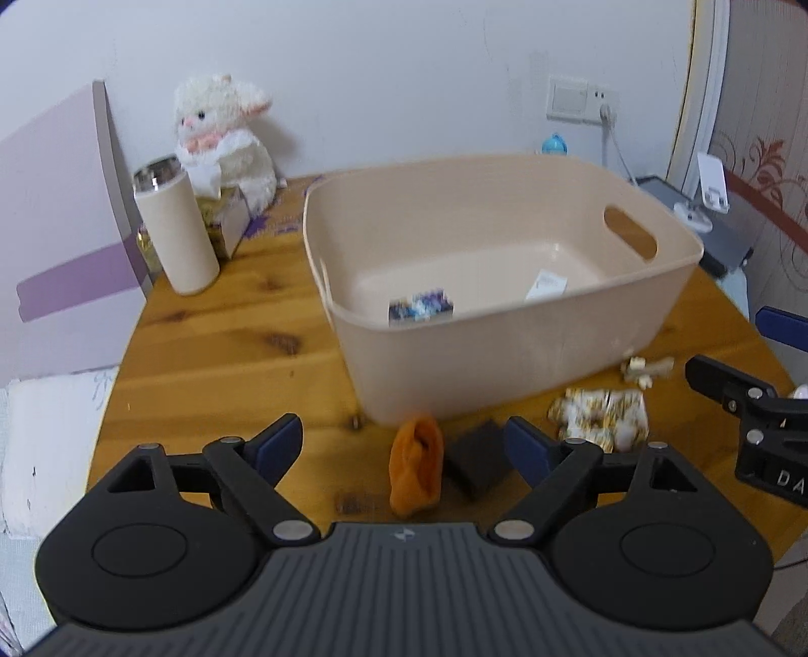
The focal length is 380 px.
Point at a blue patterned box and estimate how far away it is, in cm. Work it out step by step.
Pixel: (420, 307)
Endpoints: (388, 314), (450, 301)
Size in the image = √((450 − 388)² + (314 − 301)²) = 63 px
True size ≈ 5.3 cm
Depth = focal length × true size ÷ size in the image = 380 × 5.3 ÷ 63 = 32.0 cm
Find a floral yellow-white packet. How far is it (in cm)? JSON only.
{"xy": [600, 414], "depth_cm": 23.5}
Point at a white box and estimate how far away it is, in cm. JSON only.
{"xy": [546, 283], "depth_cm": 34.3}
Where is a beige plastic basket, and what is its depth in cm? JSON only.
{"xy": [505, 364], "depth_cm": 21.7}
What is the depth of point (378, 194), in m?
0.323
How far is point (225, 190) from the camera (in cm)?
42.9
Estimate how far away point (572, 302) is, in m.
0.186
